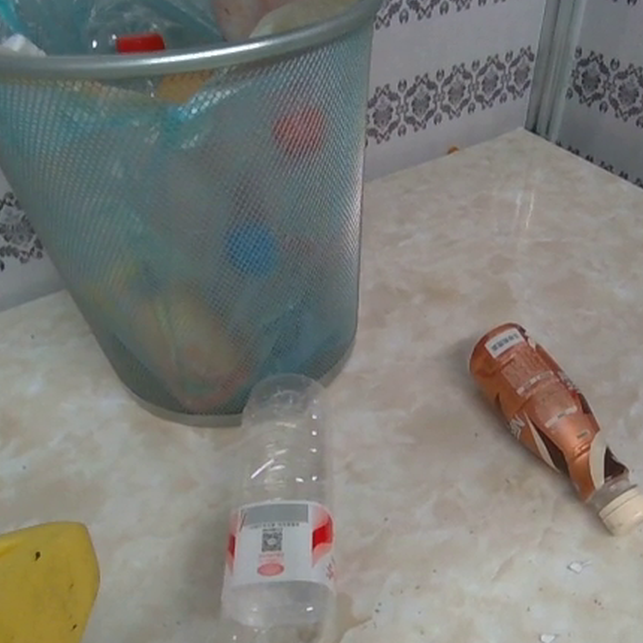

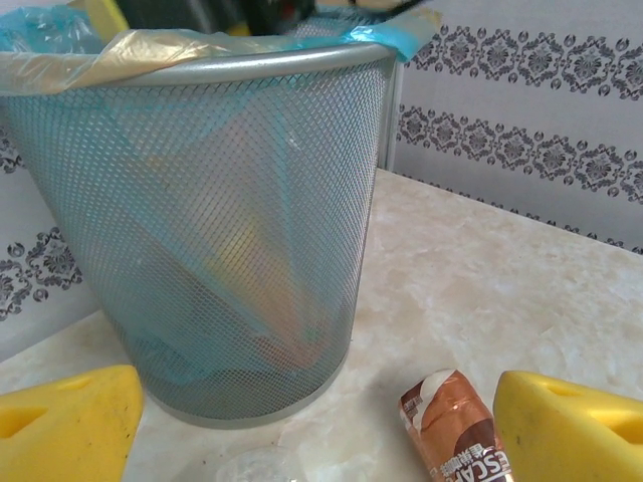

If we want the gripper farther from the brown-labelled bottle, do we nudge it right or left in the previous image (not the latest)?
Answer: left
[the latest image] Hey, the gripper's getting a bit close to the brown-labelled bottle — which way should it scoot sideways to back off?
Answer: left
